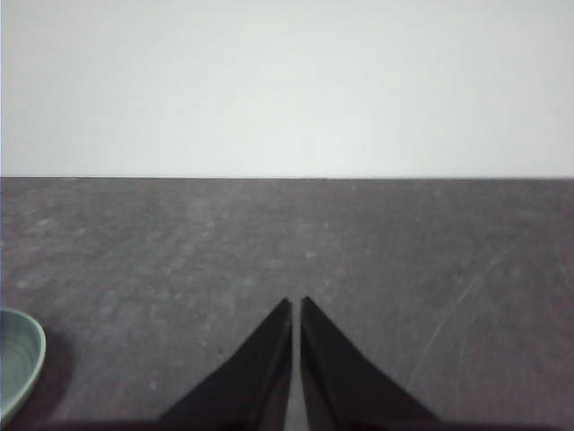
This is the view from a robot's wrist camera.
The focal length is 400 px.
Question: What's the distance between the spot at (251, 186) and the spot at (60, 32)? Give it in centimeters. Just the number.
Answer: 41.2

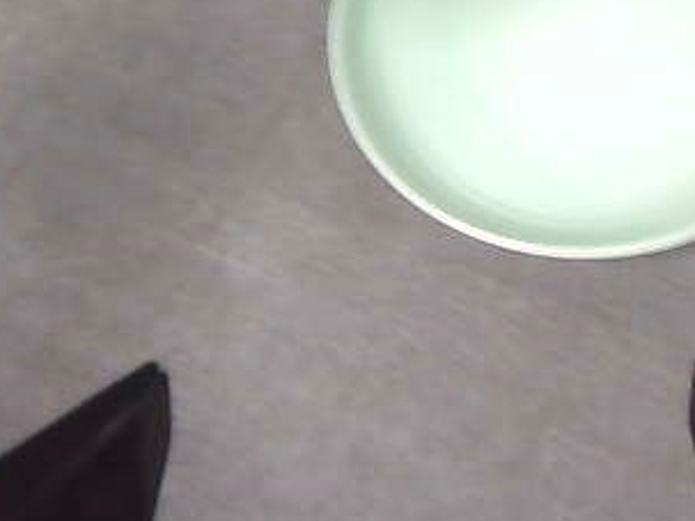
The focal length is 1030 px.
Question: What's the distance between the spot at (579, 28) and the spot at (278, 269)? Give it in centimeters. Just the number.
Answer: 15.1

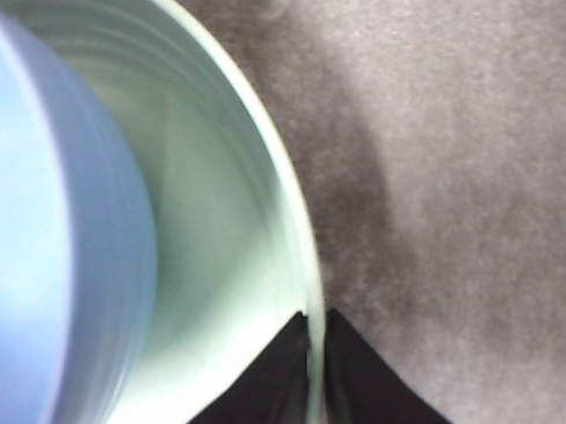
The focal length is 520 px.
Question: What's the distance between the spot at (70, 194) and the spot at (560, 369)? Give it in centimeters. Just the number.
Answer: 11.3

